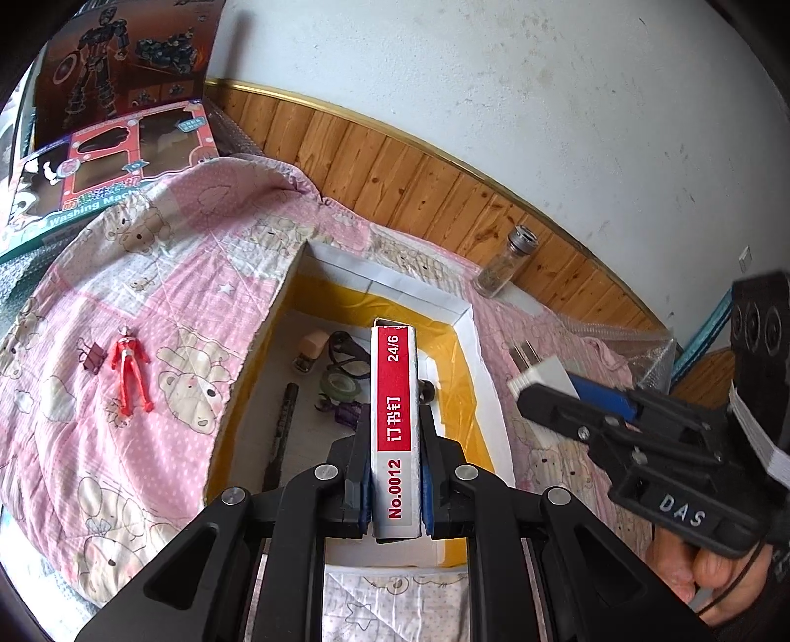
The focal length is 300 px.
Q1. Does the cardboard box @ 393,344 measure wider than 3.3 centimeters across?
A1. no

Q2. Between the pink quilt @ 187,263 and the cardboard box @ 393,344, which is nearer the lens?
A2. cardboard box

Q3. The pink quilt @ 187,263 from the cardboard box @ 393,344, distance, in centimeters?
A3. 42.2

